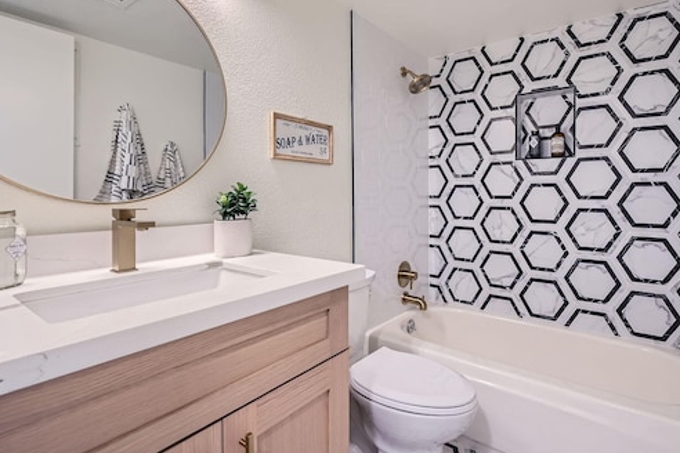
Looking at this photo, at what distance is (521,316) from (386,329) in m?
0.93

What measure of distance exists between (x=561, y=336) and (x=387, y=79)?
188 centimetres

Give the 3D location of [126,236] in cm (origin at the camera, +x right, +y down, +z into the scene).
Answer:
(-59, 2, 109)

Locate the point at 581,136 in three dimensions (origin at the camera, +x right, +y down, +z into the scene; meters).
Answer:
(1.47, -0.55, 2.03)

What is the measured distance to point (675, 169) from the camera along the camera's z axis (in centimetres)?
176

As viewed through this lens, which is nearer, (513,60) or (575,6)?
(575,6)

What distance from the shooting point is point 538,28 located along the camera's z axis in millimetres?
2061

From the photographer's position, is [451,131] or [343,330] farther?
[451,131]

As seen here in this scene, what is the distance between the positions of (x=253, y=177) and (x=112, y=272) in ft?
2.07

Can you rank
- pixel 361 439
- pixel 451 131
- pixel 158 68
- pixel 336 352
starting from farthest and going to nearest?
pixel 451 131 > pixel 361 439 > pixel 158 68 > pixel 336 352

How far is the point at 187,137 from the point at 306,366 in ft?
2.92

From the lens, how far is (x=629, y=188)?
190 cm

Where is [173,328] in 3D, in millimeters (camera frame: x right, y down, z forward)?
(-285, 174, 675)

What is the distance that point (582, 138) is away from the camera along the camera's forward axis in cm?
203

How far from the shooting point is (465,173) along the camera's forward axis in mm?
2501

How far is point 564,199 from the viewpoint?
2112 mm

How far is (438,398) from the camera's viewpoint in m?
1.31

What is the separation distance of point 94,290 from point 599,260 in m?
2.39

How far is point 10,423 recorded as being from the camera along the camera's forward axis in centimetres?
55

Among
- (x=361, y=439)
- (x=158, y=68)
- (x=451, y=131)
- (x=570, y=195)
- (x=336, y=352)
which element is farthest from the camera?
(x=451, y=131)

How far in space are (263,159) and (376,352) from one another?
3.33 feet

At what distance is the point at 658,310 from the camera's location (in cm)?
186

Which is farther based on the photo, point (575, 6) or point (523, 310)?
point (523, 310)
